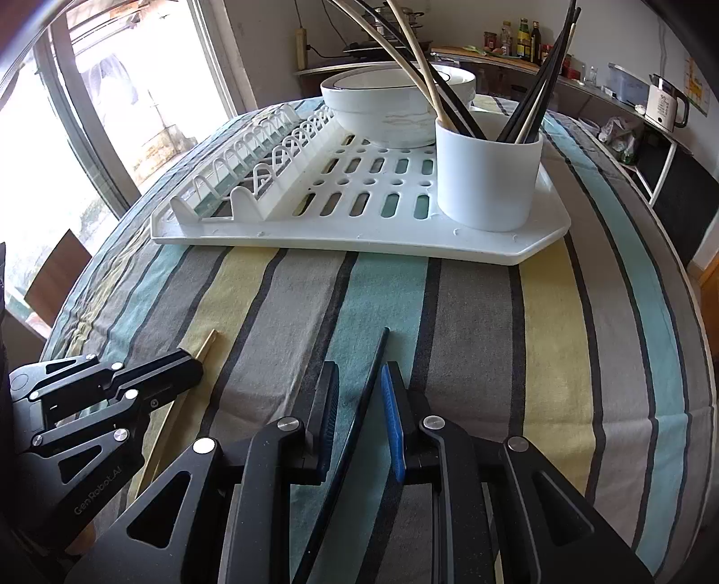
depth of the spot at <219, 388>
13 centimetres.
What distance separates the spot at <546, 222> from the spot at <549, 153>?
18 centimetres.
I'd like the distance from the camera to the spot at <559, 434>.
9 centimetres.
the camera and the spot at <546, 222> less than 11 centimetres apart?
No.
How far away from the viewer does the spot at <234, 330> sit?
16 centimetres.
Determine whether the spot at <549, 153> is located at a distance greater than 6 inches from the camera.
Yes.
